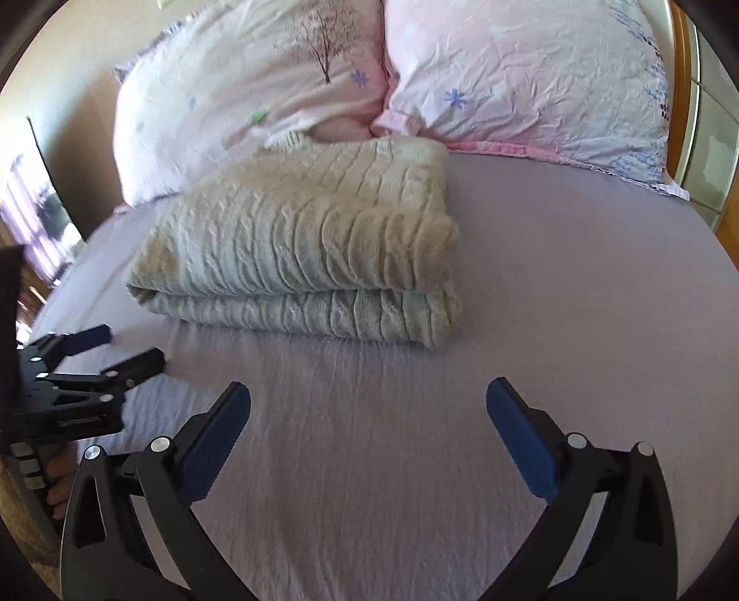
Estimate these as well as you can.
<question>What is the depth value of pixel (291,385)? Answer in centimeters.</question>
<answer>It's about 13.1 cm away.</answer>
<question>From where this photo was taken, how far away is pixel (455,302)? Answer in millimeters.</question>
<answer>Pixel (455,302) sits about 125 mm away.</answer>
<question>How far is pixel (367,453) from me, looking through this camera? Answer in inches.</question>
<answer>4.2 in from the camera.</answer>
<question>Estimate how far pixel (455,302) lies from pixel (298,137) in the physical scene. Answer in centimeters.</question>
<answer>It's about 27.0 cm.</answer>
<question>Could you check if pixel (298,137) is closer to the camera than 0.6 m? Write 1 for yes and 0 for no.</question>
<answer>1</answer>
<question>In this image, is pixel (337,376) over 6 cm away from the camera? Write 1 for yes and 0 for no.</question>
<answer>1</answer>
